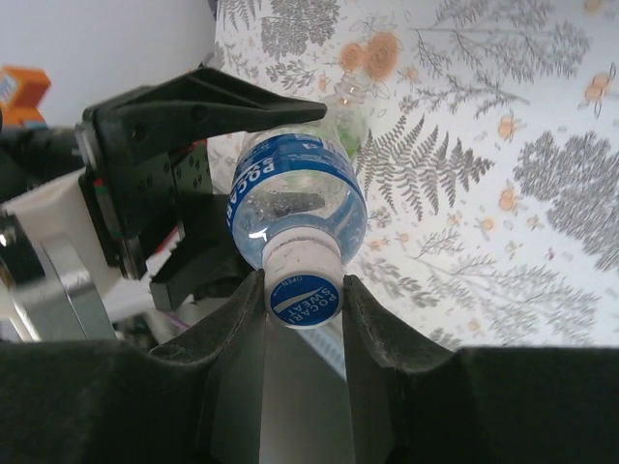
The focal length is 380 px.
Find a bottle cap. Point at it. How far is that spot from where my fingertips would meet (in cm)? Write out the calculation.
Where the fingertips would meet: at (306, 279), depth: about 14.9 cm
Bottle cap: at (302, 258), depth: about 13.0 cm
Ahead = object depth - fingertip depth = 13.0 - 14.9 = -1.9 cm
Right of the fingertips: about -0.1 cm
Down from the fingertips: about -1.0 cm
Total distance = sqrt(ahead^2 + right^2 + down^2) = sqrt((-1.9)^2 + (-0.1)^2 + (-1.0)^2) = 2.1 cm
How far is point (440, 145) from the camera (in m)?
0.351
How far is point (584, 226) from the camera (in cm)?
27.4
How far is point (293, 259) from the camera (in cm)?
13.1
